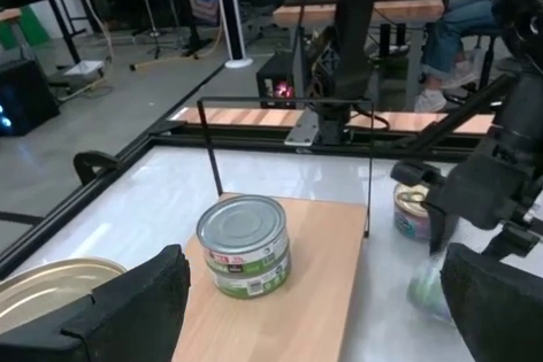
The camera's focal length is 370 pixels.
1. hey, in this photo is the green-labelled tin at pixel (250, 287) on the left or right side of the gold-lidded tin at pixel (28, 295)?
right
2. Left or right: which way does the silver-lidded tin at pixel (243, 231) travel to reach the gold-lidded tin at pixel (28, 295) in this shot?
left
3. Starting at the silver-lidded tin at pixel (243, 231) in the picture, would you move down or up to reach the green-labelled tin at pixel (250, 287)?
down
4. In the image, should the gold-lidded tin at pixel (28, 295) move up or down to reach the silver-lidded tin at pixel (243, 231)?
up
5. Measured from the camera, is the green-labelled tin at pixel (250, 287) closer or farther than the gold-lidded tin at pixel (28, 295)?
farther
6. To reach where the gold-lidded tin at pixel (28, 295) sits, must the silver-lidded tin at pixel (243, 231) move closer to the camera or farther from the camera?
closer
